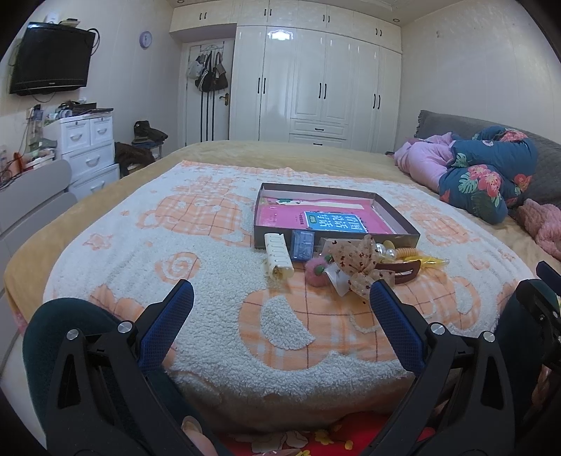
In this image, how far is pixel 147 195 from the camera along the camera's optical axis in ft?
1.545

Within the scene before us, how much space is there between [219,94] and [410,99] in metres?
2.781

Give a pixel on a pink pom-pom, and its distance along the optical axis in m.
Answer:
(313,271), 0.260 m

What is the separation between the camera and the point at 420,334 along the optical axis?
61 mm

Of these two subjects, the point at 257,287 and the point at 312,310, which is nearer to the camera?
the point at 312,310

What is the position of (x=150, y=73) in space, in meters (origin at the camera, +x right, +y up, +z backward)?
(-1.596, 1.846, -1.810)

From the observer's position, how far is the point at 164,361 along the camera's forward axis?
15.7 centimetres

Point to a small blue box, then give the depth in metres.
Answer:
[302, 245], 0.295 metres

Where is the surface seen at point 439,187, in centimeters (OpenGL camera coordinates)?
(71.3, 16.0, -76.9)

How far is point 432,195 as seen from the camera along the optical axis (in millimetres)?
762

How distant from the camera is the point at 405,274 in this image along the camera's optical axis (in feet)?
0.879

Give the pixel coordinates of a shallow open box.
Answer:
(397, 217)

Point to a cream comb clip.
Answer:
(278, 258)

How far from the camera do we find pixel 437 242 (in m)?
0.378

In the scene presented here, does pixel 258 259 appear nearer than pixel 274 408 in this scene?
No

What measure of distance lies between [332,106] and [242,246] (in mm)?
2794

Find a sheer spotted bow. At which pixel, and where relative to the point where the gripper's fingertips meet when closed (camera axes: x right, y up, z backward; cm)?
(358, 267), offset (9.0, -1.6, -10.5)

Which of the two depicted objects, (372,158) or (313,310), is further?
(372,158)

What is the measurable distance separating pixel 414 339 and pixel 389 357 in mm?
164

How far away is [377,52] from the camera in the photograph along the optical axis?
2107 millimetres

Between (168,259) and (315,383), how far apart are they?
249mm

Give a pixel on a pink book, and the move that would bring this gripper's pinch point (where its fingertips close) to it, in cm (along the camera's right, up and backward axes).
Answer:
[281,219], offset (0.2, 4.2, -29.9)

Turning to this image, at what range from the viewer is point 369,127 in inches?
103.59
